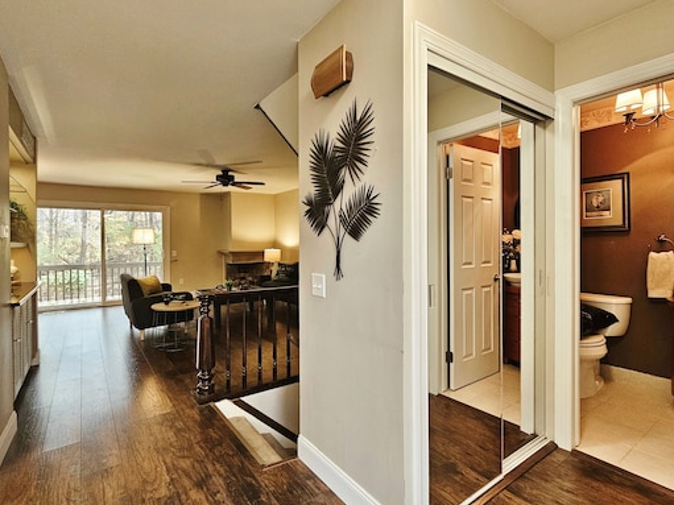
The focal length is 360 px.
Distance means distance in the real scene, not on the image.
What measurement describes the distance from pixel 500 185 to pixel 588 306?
1855 millimetres

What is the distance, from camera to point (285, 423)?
370 cm

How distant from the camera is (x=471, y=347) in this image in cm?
214

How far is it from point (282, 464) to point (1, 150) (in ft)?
8.68

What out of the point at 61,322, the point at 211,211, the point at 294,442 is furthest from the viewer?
the point at 211,211

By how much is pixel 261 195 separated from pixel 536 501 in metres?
7.76

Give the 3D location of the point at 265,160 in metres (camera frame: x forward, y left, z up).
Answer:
(5.25, 1.08, 1.39)

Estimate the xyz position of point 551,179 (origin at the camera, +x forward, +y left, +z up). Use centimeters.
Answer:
(233, -134, 46)

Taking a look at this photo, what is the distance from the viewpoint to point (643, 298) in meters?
3.41

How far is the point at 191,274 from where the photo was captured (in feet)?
26.9

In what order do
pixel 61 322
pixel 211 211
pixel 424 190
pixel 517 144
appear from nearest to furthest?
pixel 424 190
pixel 517 144
pixel 61 322
pixel 211 211

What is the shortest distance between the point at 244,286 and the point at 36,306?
2898mm

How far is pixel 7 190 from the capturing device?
2.33 metres

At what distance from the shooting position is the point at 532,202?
2.41 m

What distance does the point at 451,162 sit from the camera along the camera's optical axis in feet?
6.35

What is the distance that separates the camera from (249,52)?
2.21 meters

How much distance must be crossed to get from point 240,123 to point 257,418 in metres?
2.91

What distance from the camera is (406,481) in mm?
1530

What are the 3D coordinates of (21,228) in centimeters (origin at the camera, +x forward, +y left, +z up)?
(357, 333, 25)

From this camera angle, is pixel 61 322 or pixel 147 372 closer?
pixel 147 372

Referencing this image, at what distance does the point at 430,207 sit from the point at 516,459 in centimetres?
164

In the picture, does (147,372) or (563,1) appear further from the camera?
(147,372)

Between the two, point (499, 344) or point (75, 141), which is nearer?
point (499, 344)
